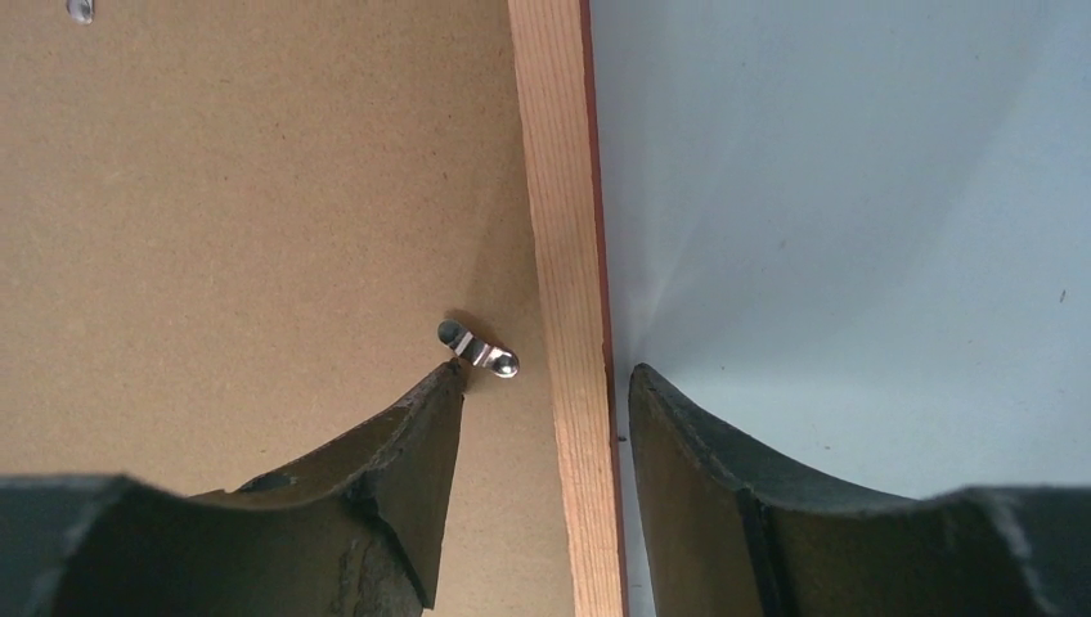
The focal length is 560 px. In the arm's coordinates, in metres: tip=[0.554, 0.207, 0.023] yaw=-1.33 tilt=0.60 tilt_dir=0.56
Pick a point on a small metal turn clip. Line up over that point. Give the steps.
Small metal turn clip: pixel (477, 348)
Spot straight below the gripper: (546, 367)
Offset right in the picture ≈ -0.018 m
Offset up in the picture ≈ 0.006 m
Picture right, in the arm's axes = (cos(yaw), sin(yaw)) = (cos(-1.33), sin(-1.33)) = (0.238, -0.971)
Picture up, in the arm's axes = (-sin(yaw), cos(yaw)) = (0.971, 0.238)
Move = offset right × picture right + offset up × picture up = -0.018 × (0.238, -0.971) + 0.006 × (0.971, 0.238) = (0.002, 0.019) m
New position = tip + move = (0.554, 0.207) + (0.002, 0.019) = (0.556, 0.226) m
Distance to move = √(0.002² + 0.019²) = 0.019 m
Lined up before the move (within 0.02 m)? 0.019 < 0.02, so yes
